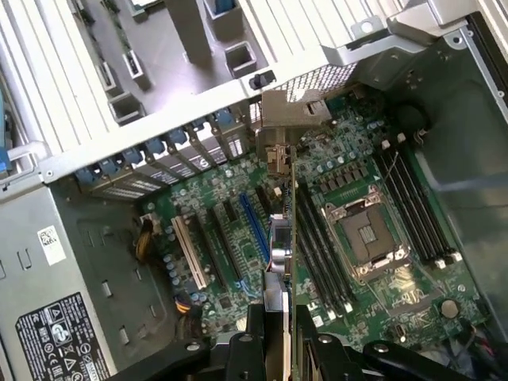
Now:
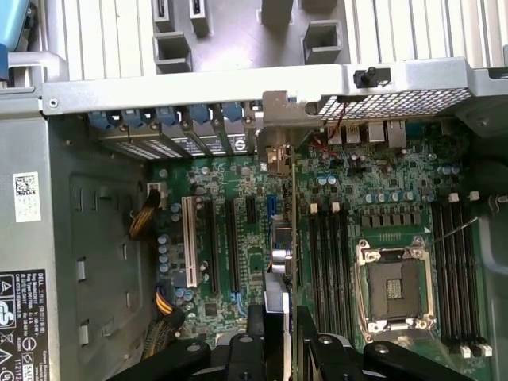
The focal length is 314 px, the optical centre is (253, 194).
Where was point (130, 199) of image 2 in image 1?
[130, 233]
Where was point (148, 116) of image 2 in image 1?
[119, 162]
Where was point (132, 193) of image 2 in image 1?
[130, 228]
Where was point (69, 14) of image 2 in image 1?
[37, 108]
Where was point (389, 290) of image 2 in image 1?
[363, 236]
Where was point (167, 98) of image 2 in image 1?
[128, 142]
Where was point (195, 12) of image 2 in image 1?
[134, 72]
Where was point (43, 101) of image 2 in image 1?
[42, 175]
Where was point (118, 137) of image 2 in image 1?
[103, 185]
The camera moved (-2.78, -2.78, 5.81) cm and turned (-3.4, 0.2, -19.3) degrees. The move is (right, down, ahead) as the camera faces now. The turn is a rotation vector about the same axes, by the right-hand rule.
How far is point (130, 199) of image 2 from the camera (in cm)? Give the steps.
Same point in image 1: (130, 233)
Lens distortion: small
Corrected for the turn = (130, 233) rotated by (3.4, -0.2, 19.3) degrees = (126, 172)
Parallax in y = 172 − 199 = -27 px
Pixels from centre = 172 − 194 = -22 px
Depth = (focal length × move down − pixels from centre × move ahead) / parallax = (314 × (-2.78) − (-22) × 5.81) / (-27) = (-872.92 − (-127.82)) / (-27) = -745.1 / (-27) = 27.6 cm
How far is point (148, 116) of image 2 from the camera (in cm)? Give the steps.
Same point in image 1: (119, 162)
Lens distortion: small
Corrected for the turn = (119, 162) rotated by (3.4, -0.2, 19.3) degrees = (138, 100)
Parallax in y = 100 − 116 = -16 px
Pixels from centre = 100 − 194 = -94 px
Depth = (focal length × move down − pixels from centre × move ahead) / parallax = (314 × (-2.78) − (-94) × 5.81) / (-16) = (-872.92 − (-546.14)) / (-16) = -326.78 / (-16) = 20.4 cm
